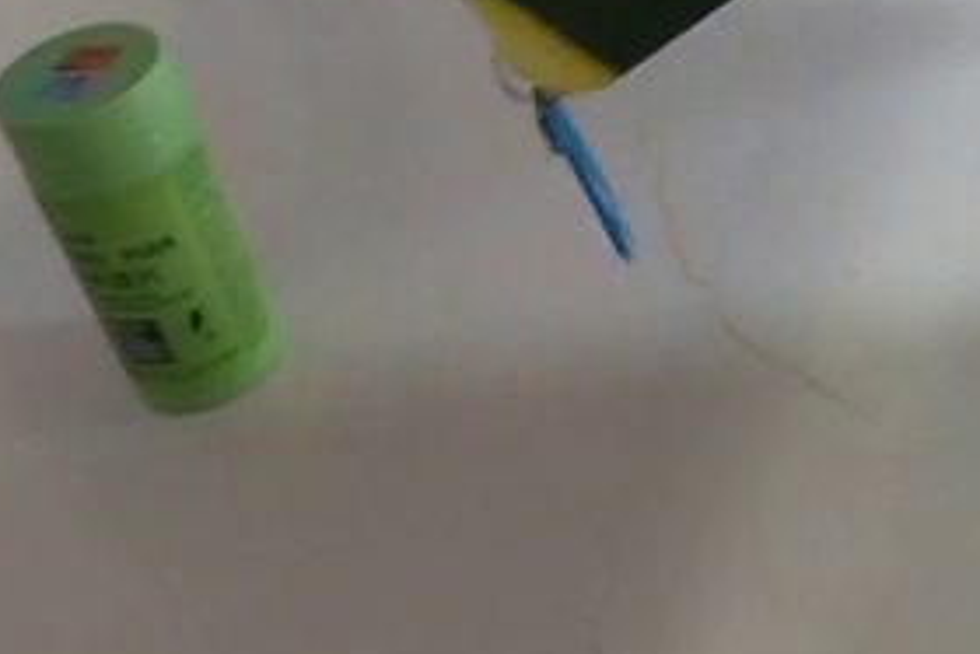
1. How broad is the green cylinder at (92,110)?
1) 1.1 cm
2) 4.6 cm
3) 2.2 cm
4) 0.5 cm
2
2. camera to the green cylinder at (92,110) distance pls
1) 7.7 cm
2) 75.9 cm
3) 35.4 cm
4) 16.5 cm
3
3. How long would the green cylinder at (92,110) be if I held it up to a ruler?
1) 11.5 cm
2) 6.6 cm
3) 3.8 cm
1
